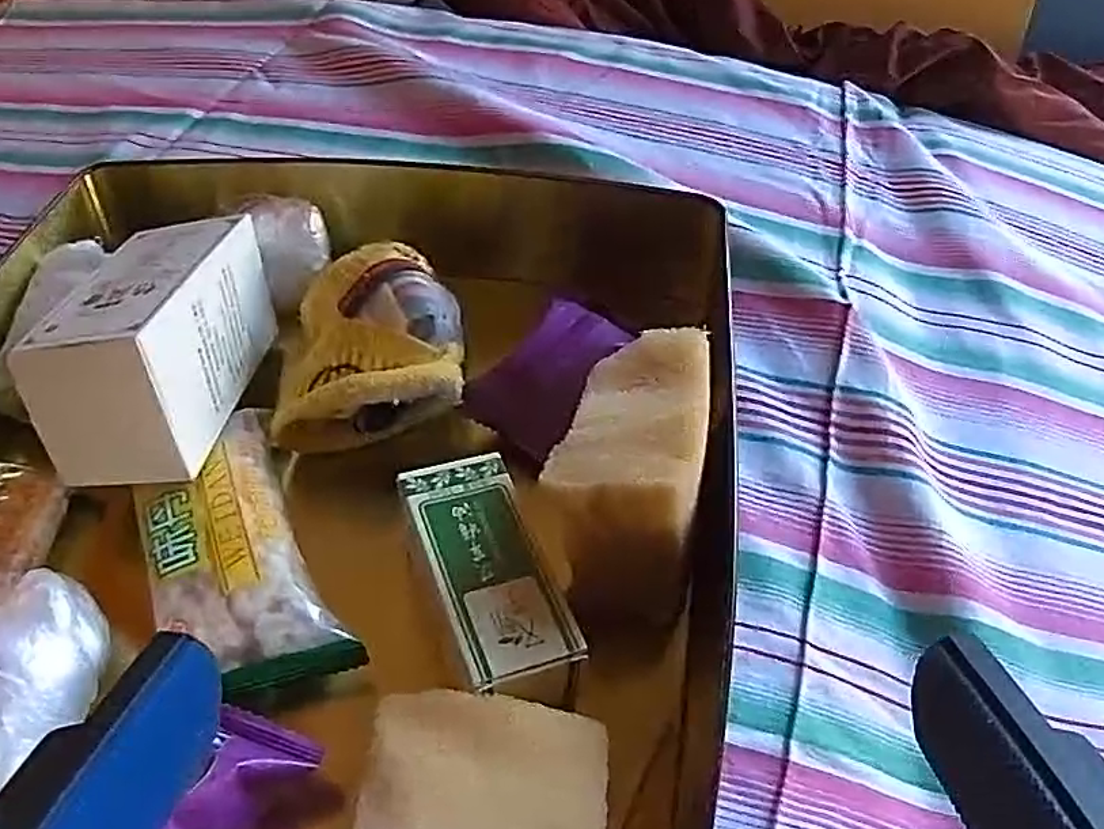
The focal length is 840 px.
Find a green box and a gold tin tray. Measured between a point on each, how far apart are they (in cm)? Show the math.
Green box: at (486, 570), depth ≈ 20.9 cm
Gold tin tray: at (717, 570), depth ≈ 20.0 cm
Offset across the image ≈ 5.7 cm
Depth offset = 20.9 - 20.0 = 0.9 cm
Straight-line distance = √(offset across the image² + depth offset²) = √(5.7² + 0.9²) = 5.8 cm
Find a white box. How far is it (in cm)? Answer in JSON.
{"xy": [148, 352], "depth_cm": 20.6}
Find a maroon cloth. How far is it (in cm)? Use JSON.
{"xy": [975, 68], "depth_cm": 44.9}
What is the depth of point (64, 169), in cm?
39.1
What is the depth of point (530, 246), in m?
0.316
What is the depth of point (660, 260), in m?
0.307
